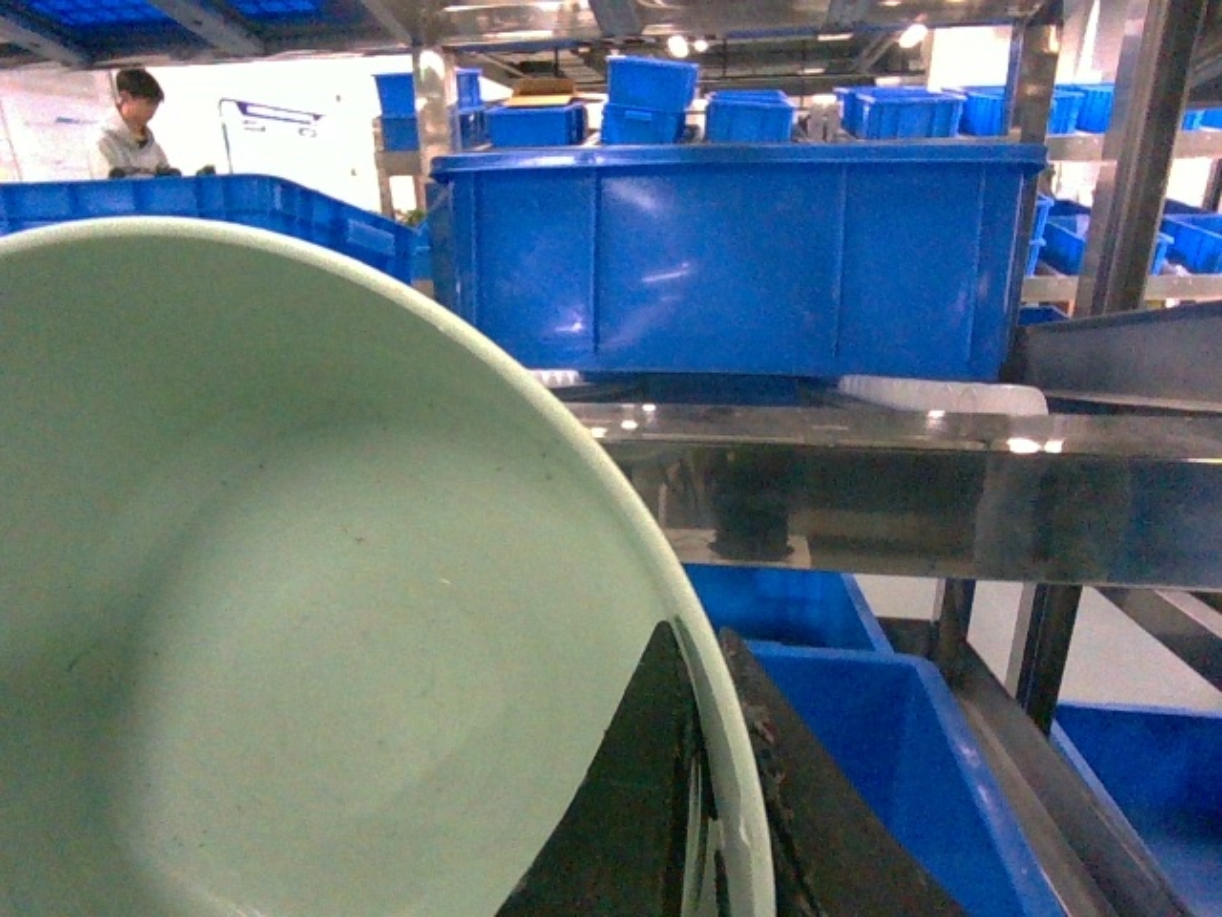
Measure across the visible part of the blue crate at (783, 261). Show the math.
Physical span ≈ 47.9 cm
Endpoints: (436, 261), (1012, 261)
Span in the image = 1012 - 436 = 576 px
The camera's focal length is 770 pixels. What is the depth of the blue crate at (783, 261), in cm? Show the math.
Depth = focal length · physical span / span in the image = 770 · 47.9 / 576 = 64.0 cm
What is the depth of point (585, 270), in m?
0.640
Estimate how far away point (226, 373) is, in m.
0.098
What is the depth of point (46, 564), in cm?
10.9
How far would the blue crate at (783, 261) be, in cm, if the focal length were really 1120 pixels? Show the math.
Depth = focal length · physical span / span in the image = 1120 · 47.9 / 576 = 93.1 cm
